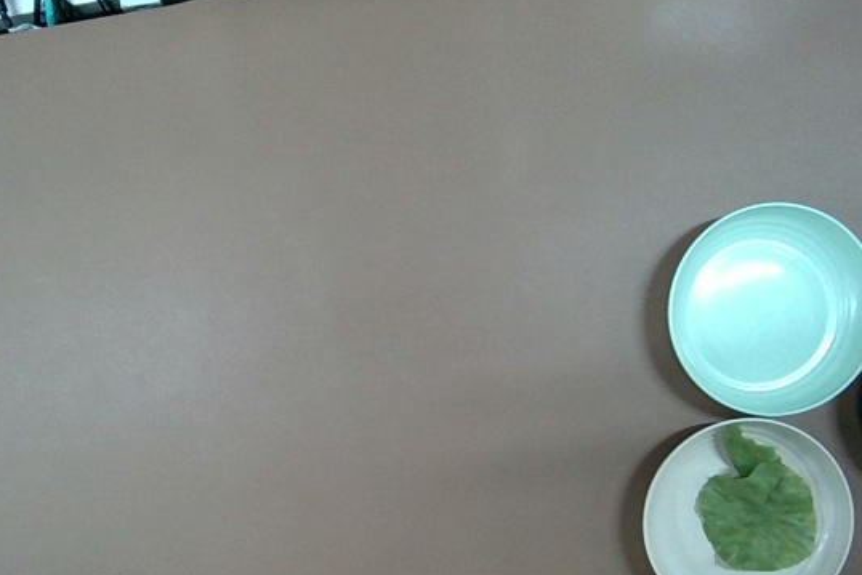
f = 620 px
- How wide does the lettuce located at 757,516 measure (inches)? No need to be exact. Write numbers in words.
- four inches
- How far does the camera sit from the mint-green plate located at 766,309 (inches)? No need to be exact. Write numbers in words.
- twenty-three inches
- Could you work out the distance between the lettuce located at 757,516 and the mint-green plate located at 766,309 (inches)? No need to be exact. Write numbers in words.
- eight inches
